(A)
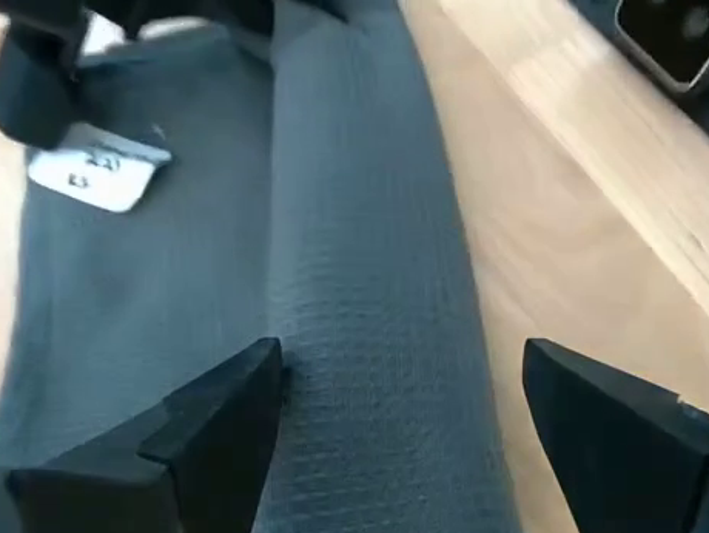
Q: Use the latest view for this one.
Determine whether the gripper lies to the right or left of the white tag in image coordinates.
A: right
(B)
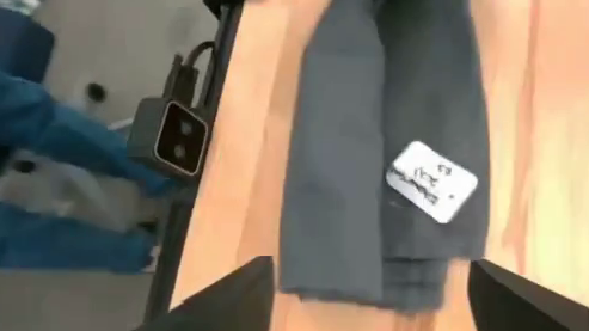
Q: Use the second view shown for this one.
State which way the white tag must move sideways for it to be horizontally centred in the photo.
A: left
